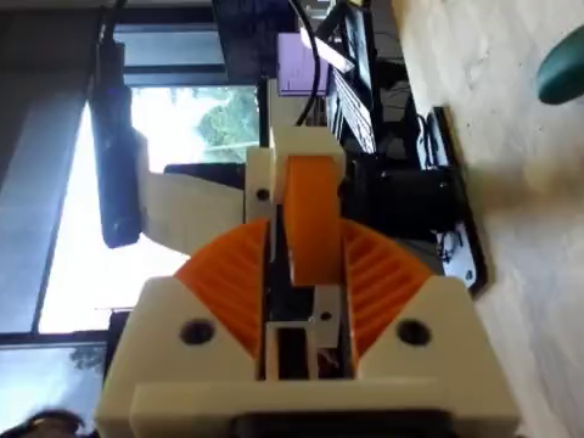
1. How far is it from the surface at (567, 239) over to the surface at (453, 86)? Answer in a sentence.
The distance from the surface at (567, 239) to the surface at (453, 86) is 21.4 cm.
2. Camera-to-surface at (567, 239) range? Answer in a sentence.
The surface at (567, 239) is at a depth of 27.1 cm.
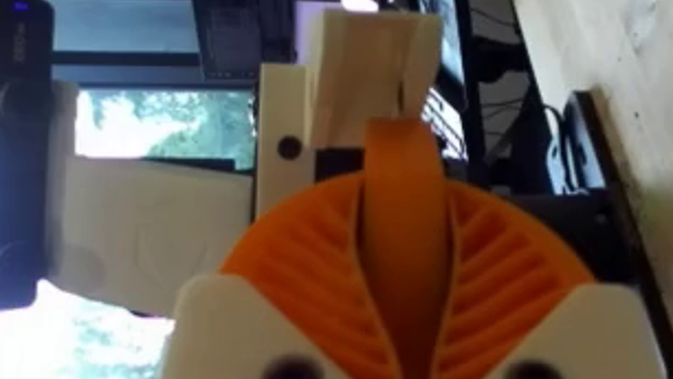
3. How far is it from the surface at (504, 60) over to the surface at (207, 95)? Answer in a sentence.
The distance from the surface at (504, 60) to the surface at (207, 95) is 210.1 cm.
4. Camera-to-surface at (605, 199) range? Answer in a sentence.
The surface at (605, 199) is at a depth of 42.6 cm.
